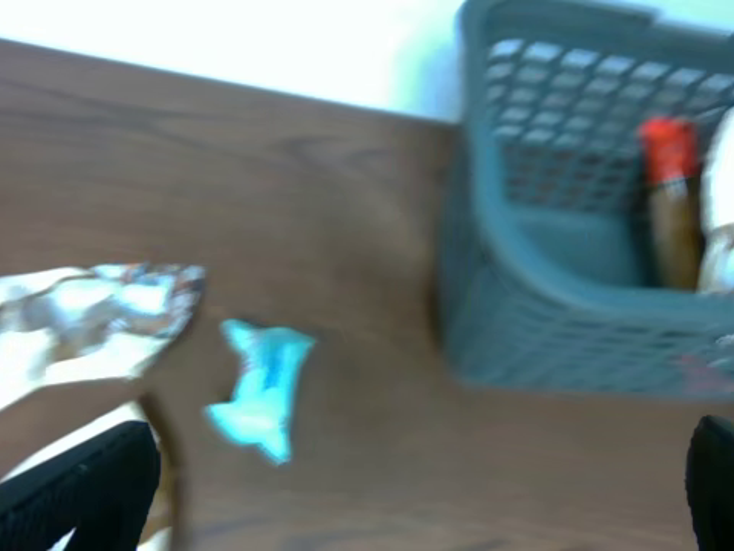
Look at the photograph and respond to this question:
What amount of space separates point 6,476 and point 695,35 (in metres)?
0.698

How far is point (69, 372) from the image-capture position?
46.6 centimetres

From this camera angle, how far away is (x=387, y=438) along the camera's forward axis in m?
0.479

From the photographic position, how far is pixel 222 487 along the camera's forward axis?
1.444 feet

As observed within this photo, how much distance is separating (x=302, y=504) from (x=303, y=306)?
19.5cm

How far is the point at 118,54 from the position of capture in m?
0.674

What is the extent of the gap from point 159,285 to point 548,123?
16.82 inches

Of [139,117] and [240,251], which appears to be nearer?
[240,251]

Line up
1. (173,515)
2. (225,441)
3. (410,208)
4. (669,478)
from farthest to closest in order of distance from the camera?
1. (410,208)
2. (669,478)
3. (225,441)
4. (173,515)

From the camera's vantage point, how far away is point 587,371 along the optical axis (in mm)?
444

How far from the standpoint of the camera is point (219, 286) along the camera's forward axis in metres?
0.536

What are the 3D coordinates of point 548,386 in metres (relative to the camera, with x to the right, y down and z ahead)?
(0.190, 0.116, 0.509)

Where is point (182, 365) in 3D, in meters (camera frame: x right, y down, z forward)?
(-0.178, 0.087, 0.489)

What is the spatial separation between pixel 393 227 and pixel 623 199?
0.283 m

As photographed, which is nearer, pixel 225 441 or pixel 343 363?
pixel 225 441

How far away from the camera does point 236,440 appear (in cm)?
46.1

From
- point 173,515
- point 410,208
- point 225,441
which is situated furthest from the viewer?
point 410,208

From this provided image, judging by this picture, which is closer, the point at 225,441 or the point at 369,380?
the point at 225,441

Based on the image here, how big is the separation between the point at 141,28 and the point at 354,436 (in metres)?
0.564

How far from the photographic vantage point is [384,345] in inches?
20.79

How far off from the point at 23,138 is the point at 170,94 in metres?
0.177

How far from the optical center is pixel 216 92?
0.680 m

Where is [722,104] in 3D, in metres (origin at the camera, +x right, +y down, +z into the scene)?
(0.355, -0.171, 0.474)
